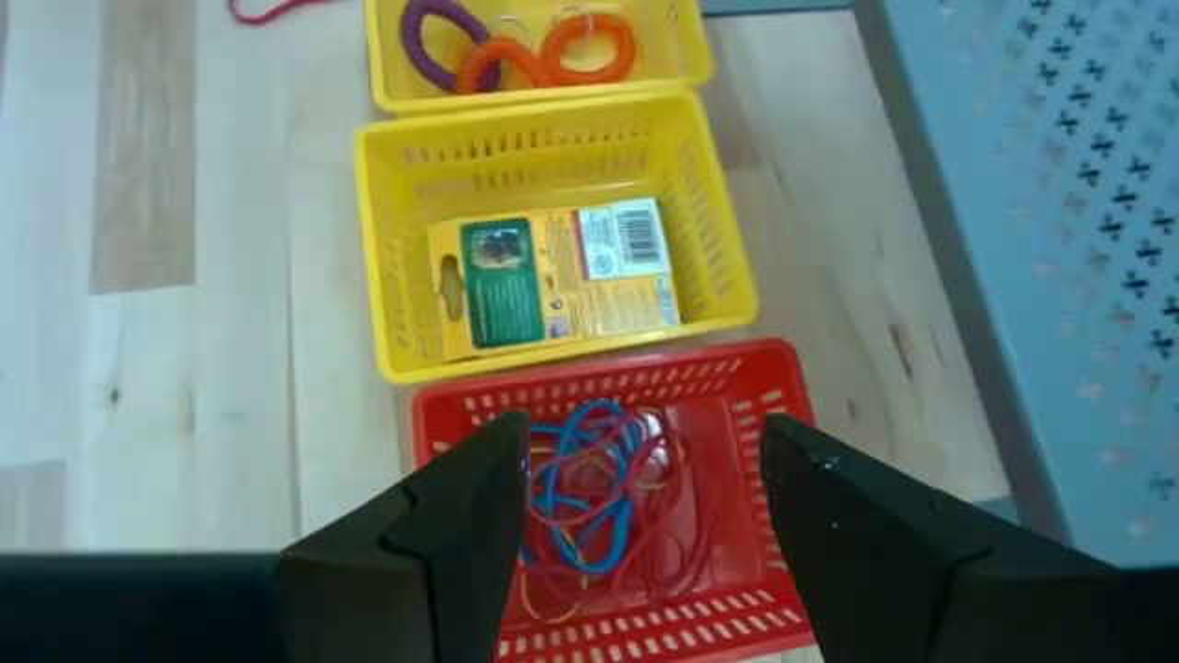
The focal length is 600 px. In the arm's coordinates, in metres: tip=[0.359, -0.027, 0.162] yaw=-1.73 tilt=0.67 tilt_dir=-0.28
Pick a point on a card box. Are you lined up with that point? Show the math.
Card box: at (555, 275)
Going straight down, the gripper lands at: (579, 485)
Gap right in the image ≈ -0.014 m
Gap up in the image ≈ 0.097 m
Image right, in the arm's axes = (cos(yaw), sin(yaw)) = (cos(-1.73), sin(-1.73)) = (-0.159, -0.987)
Image up, in the arm's axes = (-sin(yaw), cos(yaw)) = (0.987, -0.159)
Move = gap right × image right + gap up × image up = -0.014 × (-0.159, -0.987) + 0.097 × (0.987, -0.159) = (0.098, -0.002) m
Target = tip + move = (0.359, -0.027) + (0.098, -0.002) = (0.457, -0.029) m
Distance to move = √(0.098² + (-0.002)²) = 0.098 m
Lined up (within 0.02 m)? 0.098 ≥ 0.02, so no
